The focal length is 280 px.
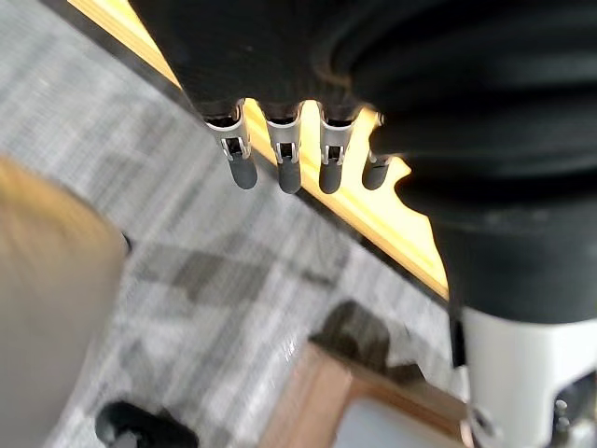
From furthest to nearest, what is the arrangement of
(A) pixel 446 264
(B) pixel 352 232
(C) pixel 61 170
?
(B) pixel 352 232
(C) pixel 61 170
(A) pixel 446 264

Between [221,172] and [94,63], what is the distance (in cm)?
26.7

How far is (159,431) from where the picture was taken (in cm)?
48.8

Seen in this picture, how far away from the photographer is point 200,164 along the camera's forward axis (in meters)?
0.526

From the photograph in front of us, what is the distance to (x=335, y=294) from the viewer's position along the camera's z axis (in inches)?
25.03

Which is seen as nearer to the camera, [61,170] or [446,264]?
[446,264]

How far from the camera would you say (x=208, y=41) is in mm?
63

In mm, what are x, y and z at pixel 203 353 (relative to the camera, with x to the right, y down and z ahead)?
(-189, 220, 521)

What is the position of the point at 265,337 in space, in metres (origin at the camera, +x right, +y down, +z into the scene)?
(-0.082, 0.209, 0.567)

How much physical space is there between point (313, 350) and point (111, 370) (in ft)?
1.164

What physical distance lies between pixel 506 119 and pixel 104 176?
57.1cm

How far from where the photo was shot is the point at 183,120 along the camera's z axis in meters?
0.519

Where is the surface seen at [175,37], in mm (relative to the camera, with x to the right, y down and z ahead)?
(-30, -44, 64)

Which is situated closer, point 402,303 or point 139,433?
point 139,433

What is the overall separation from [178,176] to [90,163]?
0.133 meters

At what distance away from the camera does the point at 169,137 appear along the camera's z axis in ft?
1.671

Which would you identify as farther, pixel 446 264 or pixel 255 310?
pixel 255 310

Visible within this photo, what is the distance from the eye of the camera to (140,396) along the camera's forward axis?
481 millimetres

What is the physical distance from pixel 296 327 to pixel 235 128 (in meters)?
0.533

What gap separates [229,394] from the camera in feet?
1.760

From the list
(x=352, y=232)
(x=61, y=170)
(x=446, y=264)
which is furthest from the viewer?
(x=352, y=232)

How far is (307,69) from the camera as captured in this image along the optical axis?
69mm

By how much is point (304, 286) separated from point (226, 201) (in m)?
0.239
